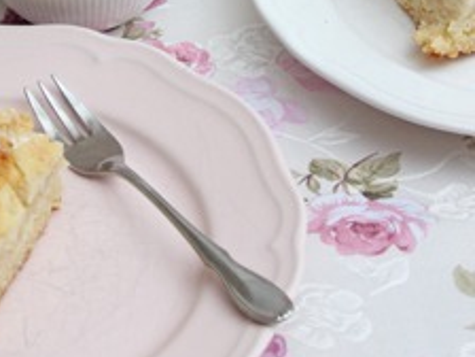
### Is the silver fork located at (111, 160) nearer than 470 millimeters to the camera or not?
A) Yes B) No
B)

### Is the point at (442, 213) nearer than 600 millimeters to the camera or not?
A) No B) Yes
A)

### Is the point at (465, 117) nearer than 2000 millimeters to the camera or not?
A) Yes B) No
A)

### Is the point at (236, 168) nearer than 1000 millimeters to the camera or not?
A) No B) Yes
B)

### Is the point at (219, 35) nearer than 700 millimeters to the camera or not?
A) Yes B) No
B)

### Measure how far the point at (236, 168) and the silver fork located at (111, 160) are from each other.
A) 14 millimeters B) 25 millimeters C) 72 millimeters D) 42 millimeters
D)

### Roughly how far is the point at (219, 35) from the point at (442, 213) in the actual scene?
A) 597 millimeters B) 125 millimeters C) 273 millimeters
B)

